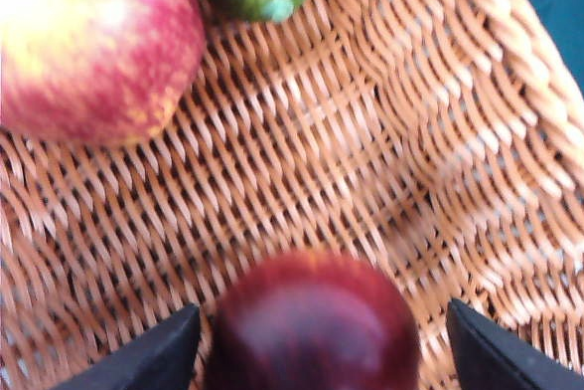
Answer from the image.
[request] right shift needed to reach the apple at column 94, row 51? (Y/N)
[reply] N
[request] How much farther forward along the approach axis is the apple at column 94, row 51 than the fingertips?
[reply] 0.4 inches
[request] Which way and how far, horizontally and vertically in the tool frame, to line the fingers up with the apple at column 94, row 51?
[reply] 2.2 inches to the left, then 2.7 inches up
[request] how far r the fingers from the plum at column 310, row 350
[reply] 0.7 inches
